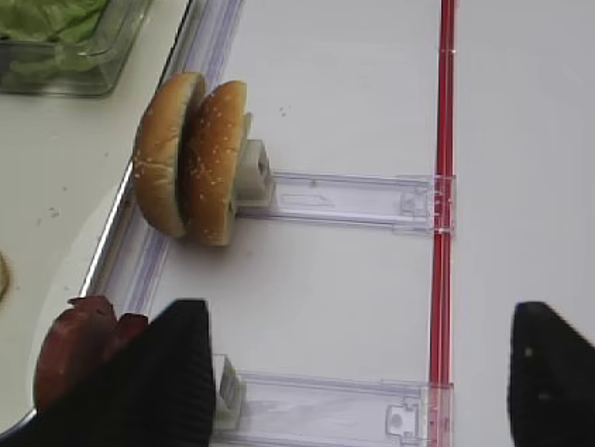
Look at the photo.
1. How far is it from the surface at column 354, row 100 over to the tub @ column 120, row 2? Answer in mm. Roughly is fine. Digits only.
176
2. Distance of the tray @ column 45, row 227 relative to the red strip @ column 443, row 215? Answer in mm. Roughly is fine. Digits only.
231
3. The tub @ column 120, row 2 is it farther from camera than the red strip @ column 443, row 215? Return a boolean.
True
4. Of the surface at column 549, row 413 and the surface at column 592, row 179, is the latter farther from the camera? Return a boolean.
True
5. For the log: distance between the surface at column 320, row 403 and the surface at column 588, row 162? Answer in mm. Roughly is fine. Digits only.
219
